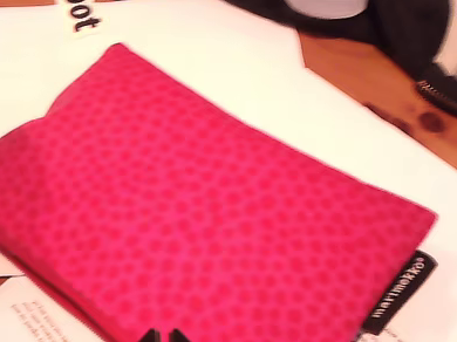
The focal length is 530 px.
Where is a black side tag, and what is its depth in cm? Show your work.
Position in the image: (422, 264)
Endpoints: (367, 332), (428, 255)
Apparent span = √((428 - 367)² + (332 - 255)²) = 98 px
Actual span ≈ 4.6 cm
Depth = focal length × actual span / apparent span = 530 × 4.6 / 98 = 24.9 cm
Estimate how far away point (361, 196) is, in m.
0.251
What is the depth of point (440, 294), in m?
0.259
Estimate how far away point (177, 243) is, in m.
0.241
